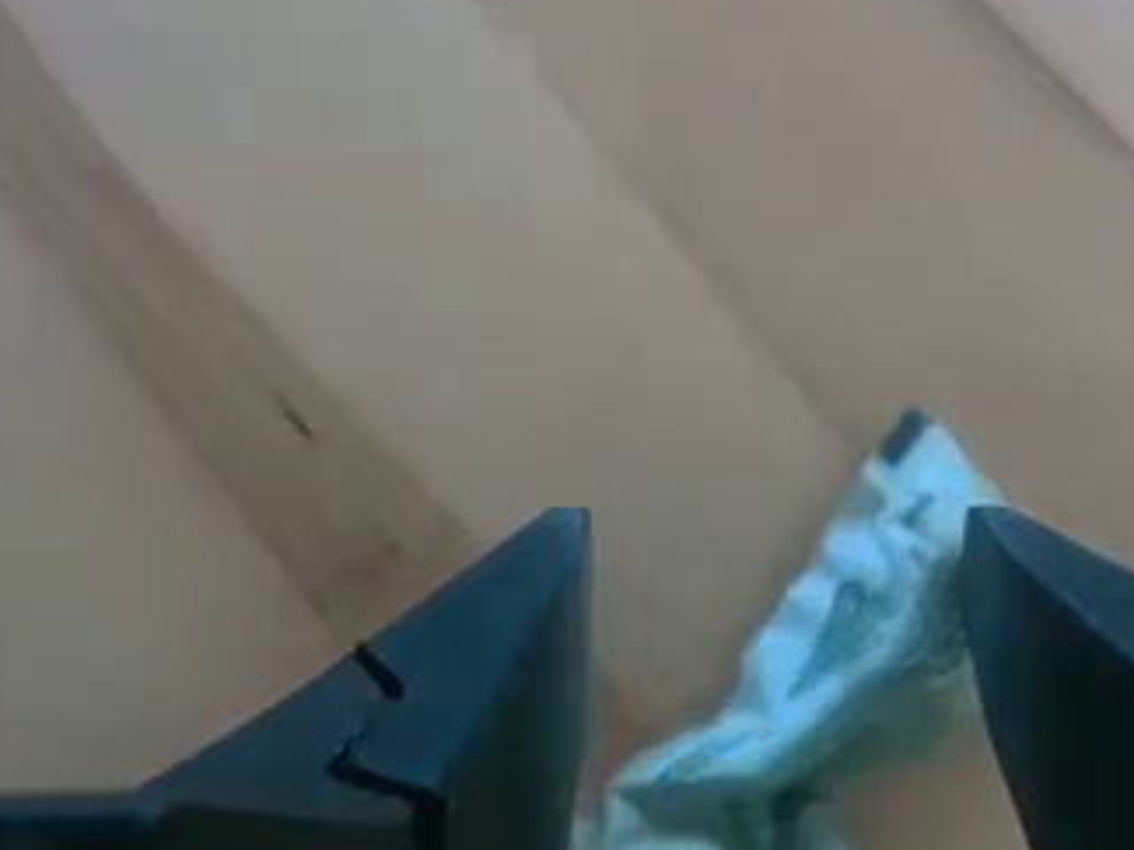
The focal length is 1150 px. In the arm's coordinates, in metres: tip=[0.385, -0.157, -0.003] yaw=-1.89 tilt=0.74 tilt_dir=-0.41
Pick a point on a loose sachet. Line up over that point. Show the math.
Loose sachet: pixel (806, 669)
Going straight down, the gripper lands at: (809, 570)
Gap right in the image ~ -0.001 m
Gap up in the image ~ -0.010 m
Image right, in the arm's axes = (cos(yaw), sin(yaw)) = (cos(-1.89), sin(-1.89)) = (-0.314, -0.949)
Image up, in the arm's axes = (-sin(yaw), cos(yaw)) = (0.949, -0.314)
Move = gap right * image right + gap up * image up = -0.001 * (-0.314, -0.949) + (-0.010) * (0.949, -0.314) = (-0.009, 0.004) m
Target = tip + move = (0.385, -0.157) + (-0.009, 0.004) = (0.376, -0.153) m
Distance to move = sqrt((-0.009)**2 + 0.004**2) = 0.010 m
Already lined up (within 0.02 m)? 0.010 < 0.02, so yes
